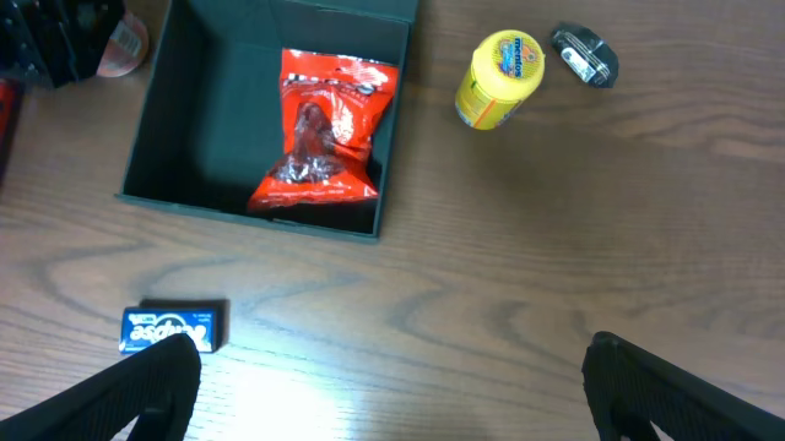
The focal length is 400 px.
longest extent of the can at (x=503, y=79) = 9.1 cm.
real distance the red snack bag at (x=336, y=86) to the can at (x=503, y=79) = 14.1 cm.
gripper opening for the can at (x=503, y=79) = 5.3 cm.
